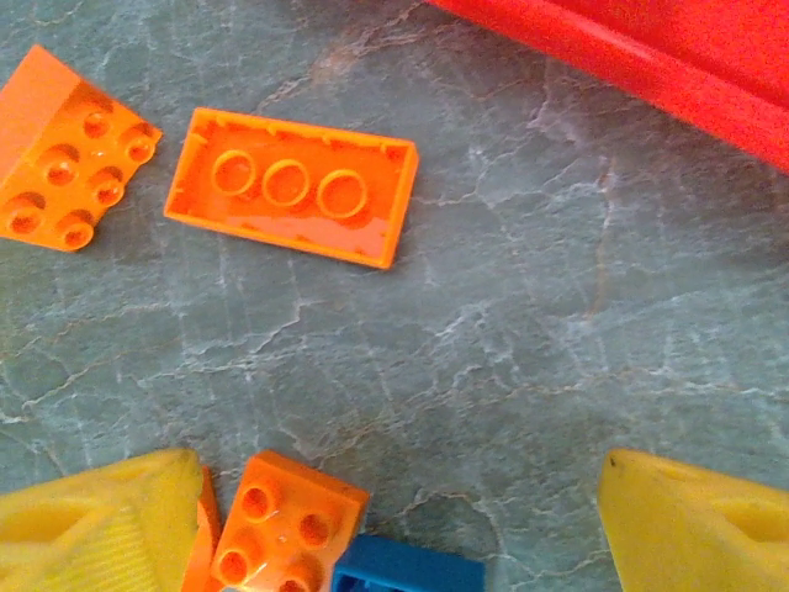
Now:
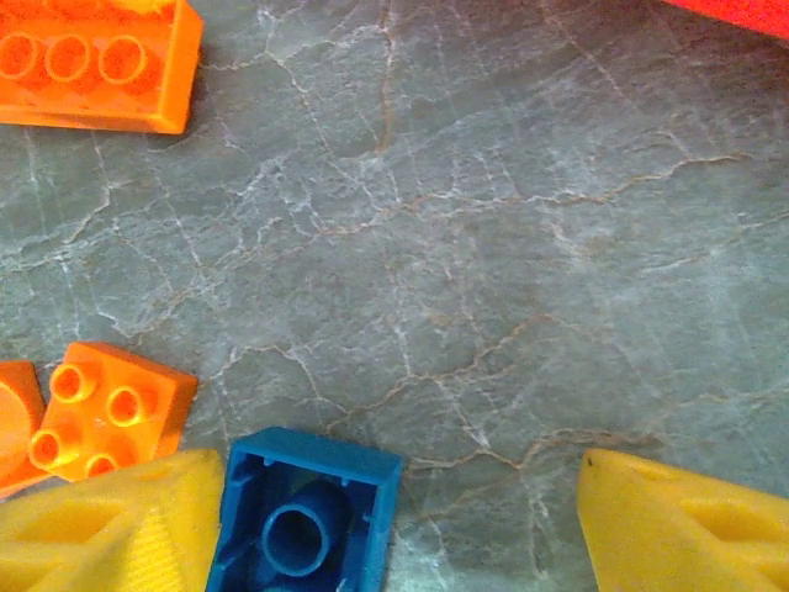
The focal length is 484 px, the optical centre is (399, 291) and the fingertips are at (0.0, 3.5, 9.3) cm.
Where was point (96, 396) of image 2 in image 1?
[282, 518]
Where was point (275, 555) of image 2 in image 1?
out of view
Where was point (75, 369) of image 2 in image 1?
[263, 489]
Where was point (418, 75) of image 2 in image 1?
[635, 243]
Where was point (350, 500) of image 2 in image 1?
out of view
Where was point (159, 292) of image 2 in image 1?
[345, 420]
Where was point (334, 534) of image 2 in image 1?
out of view
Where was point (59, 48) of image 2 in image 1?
[278, 174]
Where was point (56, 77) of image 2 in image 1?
[272, 200]
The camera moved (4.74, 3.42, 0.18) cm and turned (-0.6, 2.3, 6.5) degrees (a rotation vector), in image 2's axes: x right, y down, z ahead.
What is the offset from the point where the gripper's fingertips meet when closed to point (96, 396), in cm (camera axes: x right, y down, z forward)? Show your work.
Same point in image 1: (282, 518)
Lens distortion: small
With the camera's turn undone = (282, 518) rotated by (0.6, -2.3, -6.5) degrees = (288, 527)
Shift in x = 288 − 96 = 192 px
Pixels from centre = 288 − 399 = -111 px
Depth = (focal length × move right − pixels from centre × move ahead) ÷ shift = (484 × 4.74 − (-111) × 0.18) ÷ 192 = (2294.16 − (-19.98)) ÷ 192 = 2314.14 ÷ 192 = 12.1 cm
Right of the camera = (x − centre x) × depth ÷ focal length = (96 − 399) × 12.1 ÷ 484 = -7.6 cm
Down from the camera = (y − centre y) × depth ÷ focal length = (396 − 291) × 12.1 ÷ 484 = 2.6 cm
From the fingertips = (right, down, depth) − fingertips = (-7.6, 2.6, 12.1) − (0.0, 3.5, 9.3) = (-7.6, -0.9, 2.8) cm
Between the fingers? no
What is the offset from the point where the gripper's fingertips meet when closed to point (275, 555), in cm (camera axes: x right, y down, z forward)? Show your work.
Same point in image 1: out of view, so can't triangulate
Depth ≈ 9.4 cm
Right of the camera = (x − centre x) × depth ÷ focal length = (275 − 399) × 9.4 ÷ 484 = -2.4 cm
Down from the camera = (y − centre y) × depth ÷ focal length = (555 − 291) × 9.4 ÷ 484 = 5.1 cm
From the fingertips = (right, down, depth) − fingertips = (-2.4, 5.1, 9.4) − (0.0, 3.5, 9.3) = (-2.4, 1.6, 0.1) cm
Between the fingers? maybe
